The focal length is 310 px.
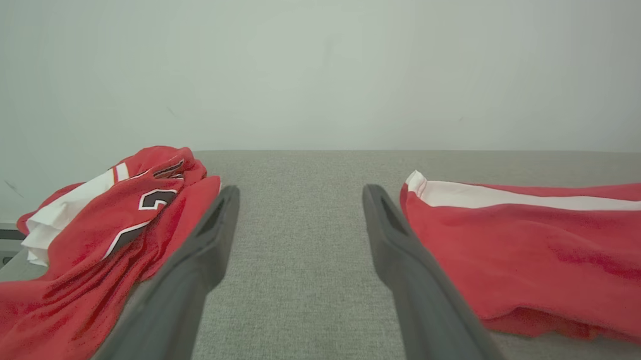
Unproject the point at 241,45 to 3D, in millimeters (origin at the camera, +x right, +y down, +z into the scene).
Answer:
(-149, -255, 575)

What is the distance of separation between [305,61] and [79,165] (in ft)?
1.931

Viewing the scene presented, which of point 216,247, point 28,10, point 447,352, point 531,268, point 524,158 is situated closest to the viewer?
point 447,352

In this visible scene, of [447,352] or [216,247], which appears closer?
[447,352]

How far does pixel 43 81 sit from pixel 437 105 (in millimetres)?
824

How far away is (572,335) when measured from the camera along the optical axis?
0.206 m

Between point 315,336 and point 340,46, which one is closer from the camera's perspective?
point 315,336

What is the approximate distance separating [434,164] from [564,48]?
0.398 m

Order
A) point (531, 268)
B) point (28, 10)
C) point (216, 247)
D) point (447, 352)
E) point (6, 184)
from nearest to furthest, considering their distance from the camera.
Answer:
point (447, 352), point (216, 247), point (531, 268), point (28, 10), point (6, 184)

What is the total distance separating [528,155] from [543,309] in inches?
13.34

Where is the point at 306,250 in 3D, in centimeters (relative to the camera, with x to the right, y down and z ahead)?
(-1.2, 6.4, 27.4)

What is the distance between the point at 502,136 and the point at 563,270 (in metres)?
0.493

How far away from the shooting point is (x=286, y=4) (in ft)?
1.787

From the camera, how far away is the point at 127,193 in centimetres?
25.3

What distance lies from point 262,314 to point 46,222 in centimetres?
20.3

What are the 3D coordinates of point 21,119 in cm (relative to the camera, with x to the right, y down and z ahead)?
(-68.2, -14.1, 63.5)

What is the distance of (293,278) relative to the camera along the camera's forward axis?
0.247m

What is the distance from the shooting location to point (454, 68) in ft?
1.954

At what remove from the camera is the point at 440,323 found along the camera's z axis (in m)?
0.064

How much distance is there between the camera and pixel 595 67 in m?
0.593

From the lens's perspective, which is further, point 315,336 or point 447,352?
point 315,336

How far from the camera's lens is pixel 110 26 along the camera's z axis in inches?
21.83

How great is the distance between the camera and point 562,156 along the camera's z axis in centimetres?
45.5
